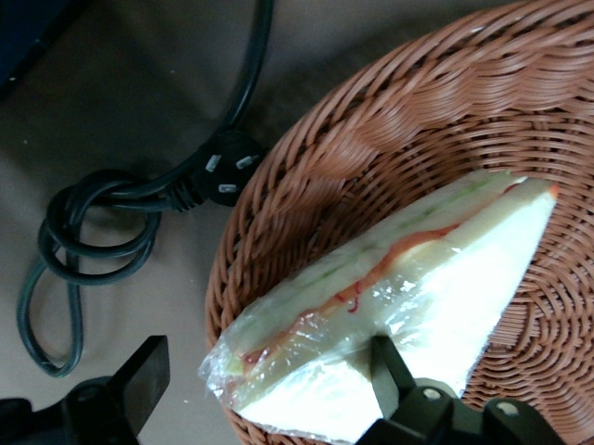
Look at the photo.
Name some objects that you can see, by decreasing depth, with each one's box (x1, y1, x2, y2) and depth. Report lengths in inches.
black power cable: [17, 0, 274, 377], 6.7 in
brown wicker basket: [207, 0, 594, 444], 5.8 in
wrapped sandwich: [200, 171, 558, 443], 5.0 in

